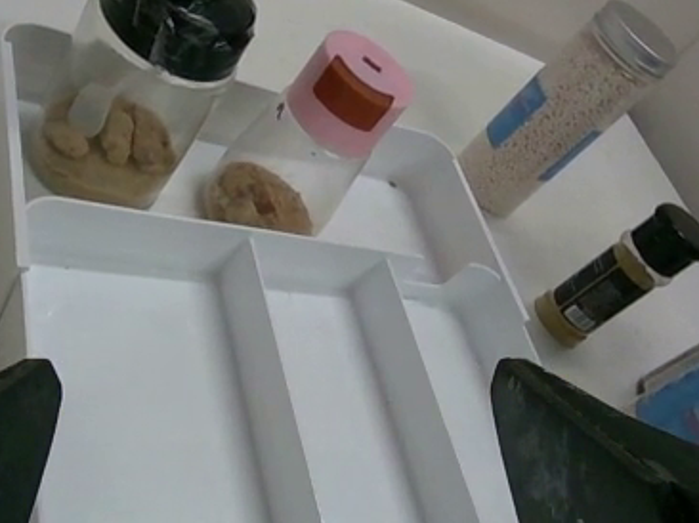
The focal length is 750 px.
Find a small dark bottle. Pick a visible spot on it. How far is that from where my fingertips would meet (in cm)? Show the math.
Where the fingertips would meet: at (271, 376), depth ≈ 14.9 cm
Small dark bottle: at (667, 243), depth ≈ 42.4 cm
Forward = object depth - fingertip depth = 42.4 - 14.9 = 27.5 cm
Right of the fingertips ≈ 21.8 cm
Down from the fingertips ≈ -4.5 cm
Straight-line distance = √(forward² + right² + down²) = √(27.5² + 21.8² + (-4.5)²) = 35.4 cm
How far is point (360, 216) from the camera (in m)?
0.442
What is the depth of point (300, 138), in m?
0.328
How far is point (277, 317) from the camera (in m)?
0.359
